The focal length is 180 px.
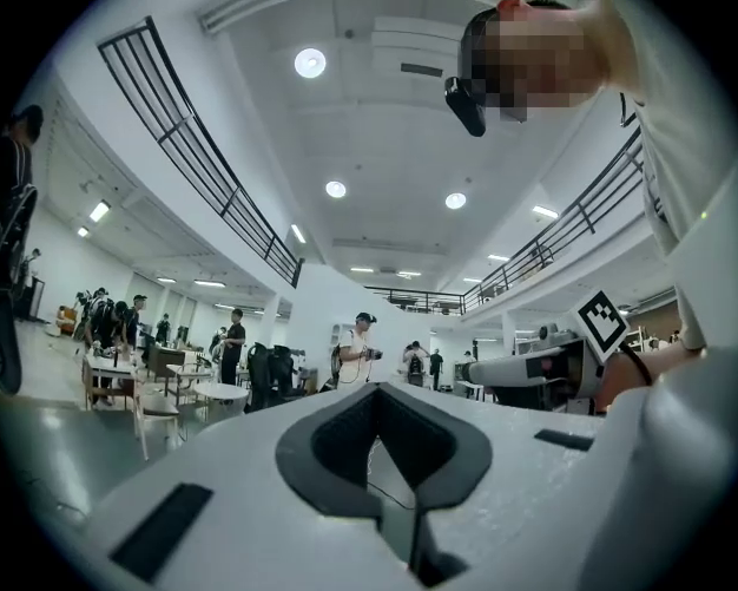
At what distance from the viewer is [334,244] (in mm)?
7674

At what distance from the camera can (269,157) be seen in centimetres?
309.7

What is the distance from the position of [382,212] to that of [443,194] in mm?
2075

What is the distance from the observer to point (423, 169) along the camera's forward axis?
4.03 metres

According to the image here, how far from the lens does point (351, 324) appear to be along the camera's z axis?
4.62 metres

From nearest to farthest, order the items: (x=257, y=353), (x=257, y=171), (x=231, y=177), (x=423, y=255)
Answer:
(x=257, y=353), (x=231, y=177), (x=257, y=171), (x=423, y=255)

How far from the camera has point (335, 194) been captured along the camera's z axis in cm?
425.9

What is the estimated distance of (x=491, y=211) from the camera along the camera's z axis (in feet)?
15.44

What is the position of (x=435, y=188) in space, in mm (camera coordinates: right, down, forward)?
(1902, -3090, 4486)

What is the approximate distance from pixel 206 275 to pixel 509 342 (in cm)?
798.8

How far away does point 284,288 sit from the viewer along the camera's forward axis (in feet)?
14.74

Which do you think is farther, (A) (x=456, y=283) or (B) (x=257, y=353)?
(A) (x=456, y=283)

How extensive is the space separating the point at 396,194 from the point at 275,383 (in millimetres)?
5564

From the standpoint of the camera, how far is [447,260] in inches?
301.53

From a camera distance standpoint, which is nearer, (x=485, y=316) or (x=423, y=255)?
(x=485, y=316)

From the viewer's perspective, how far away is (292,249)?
281.48 inches

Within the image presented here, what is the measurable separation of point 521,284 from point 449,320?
3205 millimetres

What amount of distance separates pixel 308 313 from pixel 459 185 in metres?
5.56

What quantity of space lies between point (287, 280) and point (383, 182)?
12.781 ft

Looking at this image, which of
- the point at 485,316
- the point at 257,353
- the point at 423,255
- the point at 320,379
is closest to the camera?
the point at 257,353

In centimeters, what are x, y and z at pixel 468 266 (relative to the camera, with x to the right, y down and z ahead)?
(470.5, -140.2, 771.1)

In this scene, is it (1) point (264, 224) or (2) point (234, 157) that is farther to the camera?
(1) point (264, 224)

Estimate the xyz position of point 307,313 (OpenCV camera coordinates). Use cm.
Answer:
(-172.0, 49.1, 479.2)
